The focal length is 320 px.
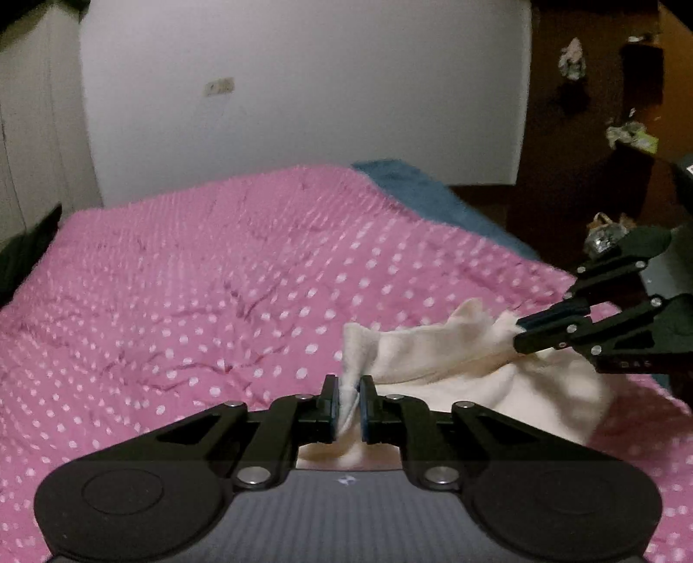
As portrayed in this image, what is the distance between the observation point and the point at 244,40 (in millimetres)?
1310

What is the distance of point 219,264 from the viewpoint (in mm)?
518

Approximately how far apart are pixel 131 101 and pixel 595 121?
300.6 centimetres

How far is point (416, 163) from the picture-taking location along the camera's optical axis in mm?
2203

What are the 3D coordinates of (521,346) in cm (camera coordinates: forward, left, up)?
(20.4, -12.2, -2.9)

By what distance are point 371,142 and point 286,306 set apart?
202.3 centimetres

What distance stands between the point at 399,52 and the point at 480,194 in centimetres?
140.8

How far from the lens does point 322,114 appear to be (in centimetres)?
176.5

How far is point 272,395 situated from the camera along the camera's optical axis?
9.76 inches

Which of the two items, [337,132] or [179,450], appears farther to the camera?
[337,132]

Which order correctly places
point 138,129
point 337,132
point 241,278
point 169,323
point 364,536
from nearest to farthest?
1. point 364,536
2. point 169,323
3. point 241,278
4. point 138,129
5. point 337,132

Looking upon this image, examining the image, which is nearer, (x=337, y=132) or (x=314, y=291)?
(x=314, y=291)

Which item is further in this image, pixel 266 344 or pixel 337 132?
pixel 337 132

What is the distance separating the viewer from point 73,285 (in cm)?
42.3

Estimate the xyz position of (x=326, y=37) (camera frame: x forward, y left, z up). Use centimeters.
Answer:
(145.6, 13.8, 162.7)

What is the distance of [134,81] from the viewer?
1189 mm

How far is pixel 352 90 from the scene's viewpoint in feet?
5.669

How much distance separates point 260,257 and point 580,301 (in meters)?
0.464

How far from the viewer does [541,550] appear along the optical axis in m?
0.032

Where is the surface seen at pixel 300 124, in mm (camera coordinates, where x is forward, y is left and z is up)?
(1762, 299, 1118)

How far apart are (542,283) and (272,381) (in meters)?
0.368

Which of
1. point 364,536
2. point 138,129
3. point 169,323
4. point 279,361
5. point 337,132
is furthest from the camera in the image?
point 337,132

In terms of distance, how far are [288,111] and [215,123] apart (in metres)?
0.447
